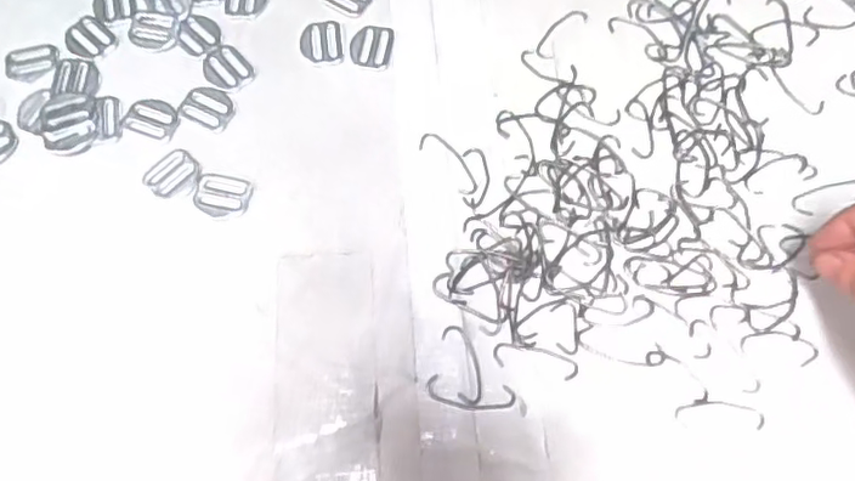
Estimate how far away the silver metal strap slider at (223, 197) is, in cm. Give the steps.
Opposite edges: (193, 194), (252, 194)
Real size ≈ 3.0 cm
Apparent size = 252 - 193 = 59 px
Focal length ≈ 710 px
Depth = focal length * real size / apparent size = 710 * 3.0 / 59 = 36.1 cm
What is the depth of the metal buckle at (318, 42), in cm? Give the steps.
Opposite edges: (299, 42), (342, 42)
Real size ≈ 2.4 cm
Apparent size = 342 - 299 = 43 px
Depth = focal length * real size / apparent size = 710 * 2.4 / 43 = 39.6 cm
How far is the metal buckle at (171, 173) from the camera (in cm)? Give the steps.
Opposite edges: (151, 191), (193, 157)
Real size ≈ 2.8 cm
Apparent size = sqrt((193 - 151)^2 + (191 - 157)^2) = 54 px
Depth = focal length * real size / apparent size = 710 * 2.8 / 54 = 36.8 cm
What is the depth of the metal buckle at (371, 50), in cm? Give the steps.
Opposite edges: (349, 46), (393, 46)
Real size ≈ 2.4 cm
Apparent size = 393 - 349 = 44 px
Depth = focal length * real size / apparent size = 710 * 2.4 / 44 = 38.7 cm
